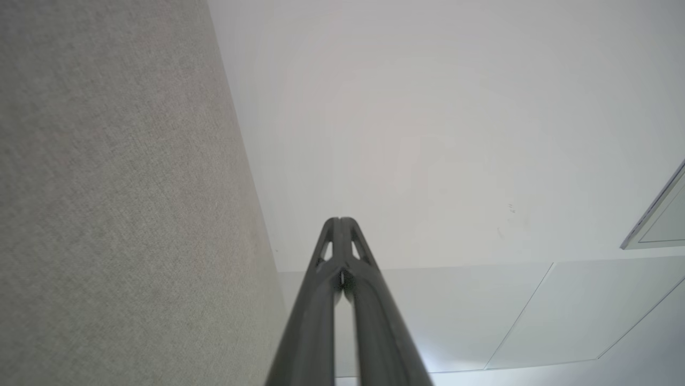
Checking: how far is the spot at (250, 320) from the spot at (73, 105)? I need it in millimetres. -> 349
Work out how far the spot at (60, 315) is from the camera's viewpoint. I need it in millimetres. -> 129
Given 200 mm, is the spot at (246, 309) nearer the camera than that? -> No
For this image, determine the depth of the spot at (73, 105). I need it in millimetres. -> 137
Guess how far the spot at (94, 194) is from the lens. I need it in millimetres. -> 149
In this picture, how far from the camera is the spot at (250, 320)? I need it in millimetres. -> 384
From where this photo was taken, how far away is the spot at (81, 261)? I need it in millimetres. -> 140
Roughly how far is the spot at (94, 194) from the spot at (246, 309) in the actual scene? I need it in millimetres. -> 283
